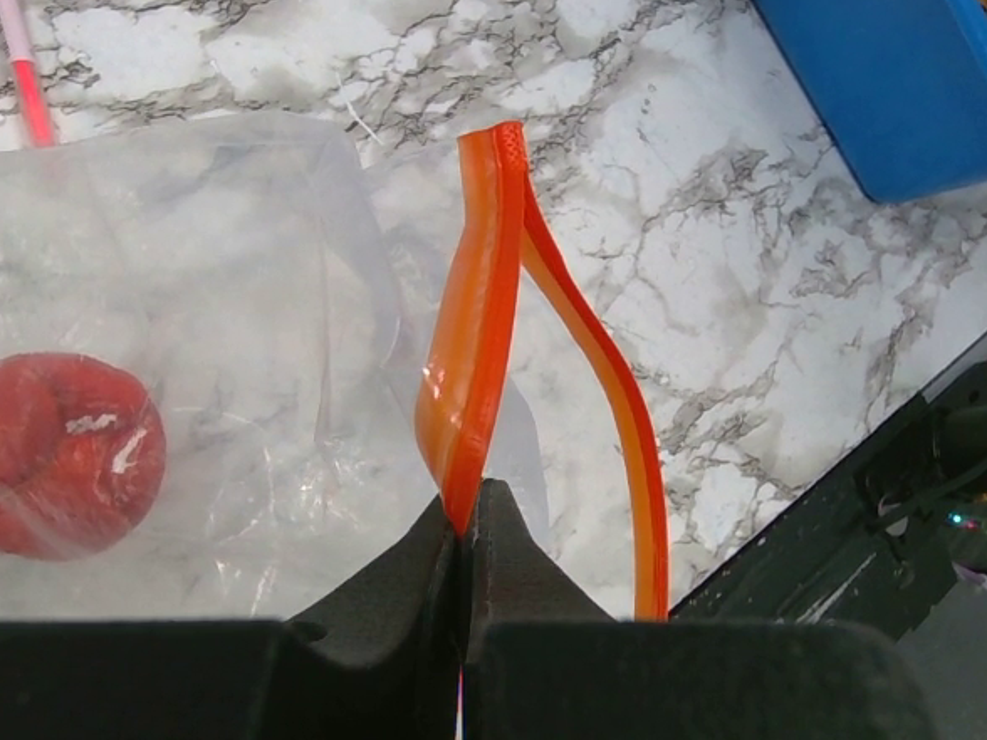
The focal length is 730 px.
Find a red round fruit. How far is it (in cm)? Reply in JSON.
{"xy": [49, 455], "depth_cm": 24.7}
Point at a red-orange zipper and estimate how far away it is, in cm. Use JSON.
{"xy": [477, 312], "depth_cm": 12.4}
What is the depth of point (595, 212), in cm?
41.6
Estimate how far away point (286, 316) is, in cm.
32.4
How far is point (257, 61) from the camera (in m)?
0.335
